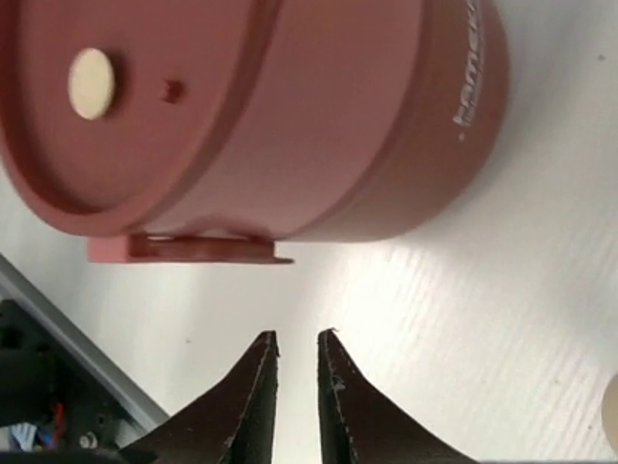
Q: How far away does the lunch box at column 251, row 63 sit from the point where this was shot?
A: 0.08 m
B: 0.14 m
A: B
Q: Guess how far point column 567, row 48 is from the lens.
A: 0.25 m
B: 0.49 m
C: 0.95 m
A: A
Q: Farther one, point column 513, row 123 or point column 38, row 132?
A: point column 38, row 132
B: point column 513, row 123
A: B
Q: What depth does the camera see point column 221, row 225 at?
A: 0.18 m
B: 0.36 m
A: A
